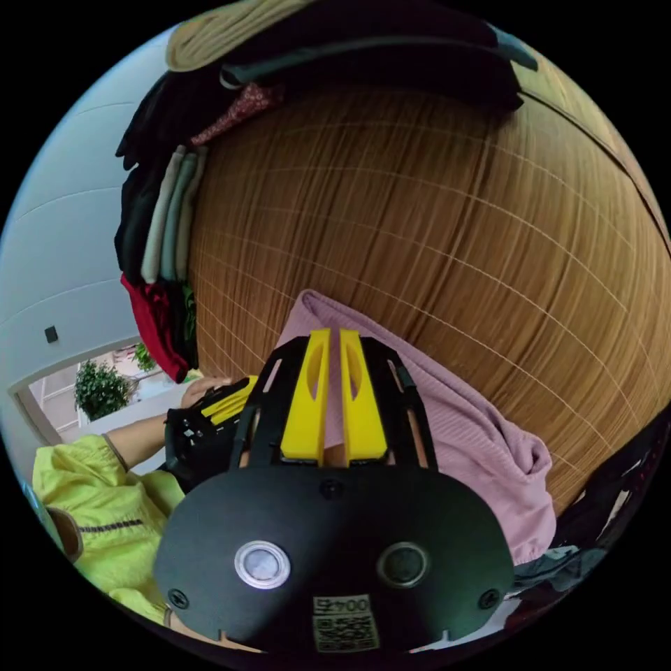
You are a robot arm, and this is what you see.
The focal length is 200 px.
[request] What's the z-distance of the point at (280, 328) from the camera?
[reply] 29.7 centimeters
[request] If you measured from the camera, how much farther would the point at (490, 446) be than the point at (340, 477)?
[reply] 10.8 centimeters
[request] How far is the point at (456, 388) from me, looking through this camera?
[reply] 17.6 centimeters
